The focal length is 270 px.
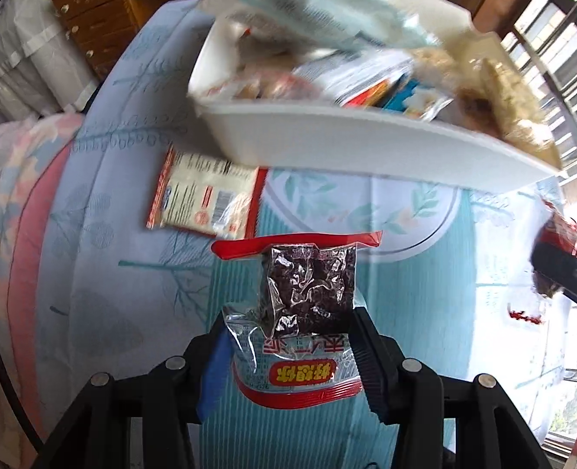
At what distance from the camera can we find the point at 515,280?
0.206 metres

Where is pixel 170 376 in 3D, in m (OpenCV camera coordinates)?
(-0.036, 0.042, 0.066)

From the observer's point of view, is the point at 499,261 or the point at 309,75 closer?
the point at 309,75

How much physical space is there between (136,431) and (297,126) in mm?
273

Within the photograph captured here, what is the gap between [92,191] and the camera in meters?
0.208

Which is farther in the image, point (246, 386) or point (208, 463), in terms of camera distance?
point (208, 463)

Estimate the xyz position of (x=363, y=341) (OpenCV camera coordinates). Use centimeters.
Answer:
(2.9, 4.0, 9.2)

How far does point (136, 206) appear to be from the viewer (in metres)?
0.206

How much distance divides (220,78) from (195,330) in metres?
0.194

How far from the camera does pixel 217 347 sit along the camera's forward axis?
0.085 m

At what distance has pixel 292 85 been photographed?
15.0cm

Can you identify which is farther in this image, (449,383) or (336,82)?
(336,82)

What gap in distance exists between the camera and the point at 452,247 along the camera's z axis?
0.210m

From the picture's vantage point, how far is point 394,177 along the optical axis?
0.222 metres

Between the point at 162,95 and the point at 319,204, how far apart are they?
0.205 meters

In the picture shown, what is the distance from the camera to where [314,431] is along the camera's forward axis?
0.553 ft

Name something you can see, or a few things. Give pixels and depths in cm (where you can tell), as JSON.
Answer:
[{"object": "wooden dresser", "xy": [92, 9]}, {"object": "red-edged cream packet", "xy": [209, 195], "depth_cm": 19.5}, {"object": "white bin", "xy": [360, 138], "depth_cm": 15.7}]

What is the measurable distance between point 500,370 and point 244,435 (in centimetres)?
25.6
